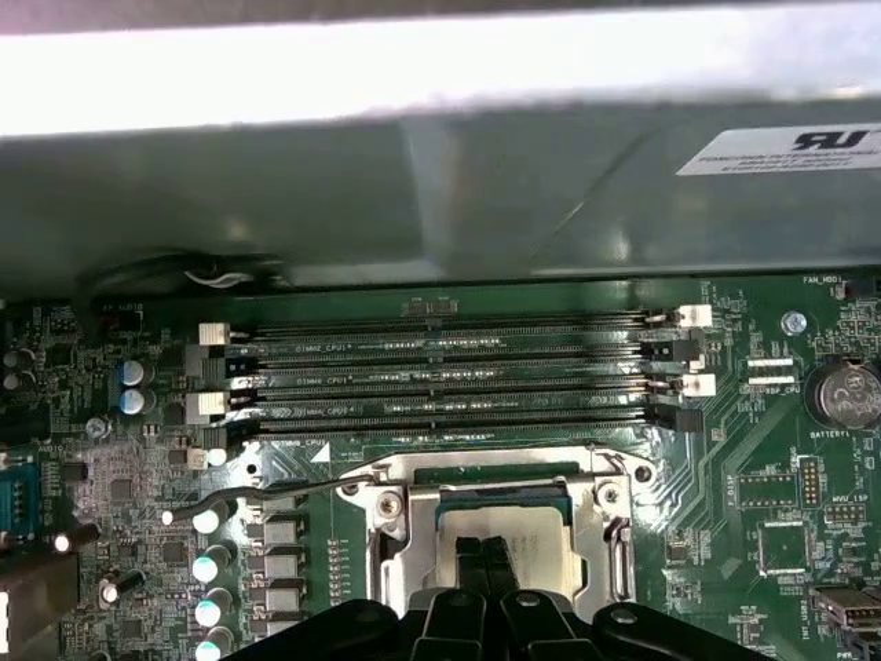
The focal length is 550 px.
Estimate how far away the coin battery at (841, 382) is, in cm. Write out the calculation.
Actual size ≈ 2.2 cm
Edges: (841, 358), (841, 428)
Size in the image = 428 - 358 = 70 px
Distance from the camera = focal length · actual size / size in the image = 550 · 2.2 / 70 = 17.3 cm
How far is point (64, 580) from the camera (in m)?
0.169
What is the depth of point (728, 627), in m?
0.174
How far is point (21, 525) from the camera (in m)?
0.172
